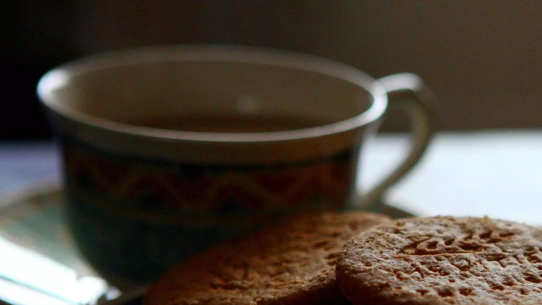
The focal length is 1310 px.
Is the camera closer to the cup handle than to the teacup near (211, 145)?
Nope.
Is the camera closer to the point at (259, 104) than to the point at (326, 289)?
Nope.
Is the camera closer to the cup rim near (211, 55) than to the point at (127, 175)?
Nope.
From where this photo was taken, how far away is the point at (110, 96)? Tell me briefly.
About 385 mm.
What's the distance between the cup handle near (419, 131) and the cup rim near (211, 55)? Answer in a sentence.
My estimate is 68 mm.
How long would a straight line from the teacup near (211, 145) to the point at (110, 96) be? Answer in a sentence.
It's about 70 mm.
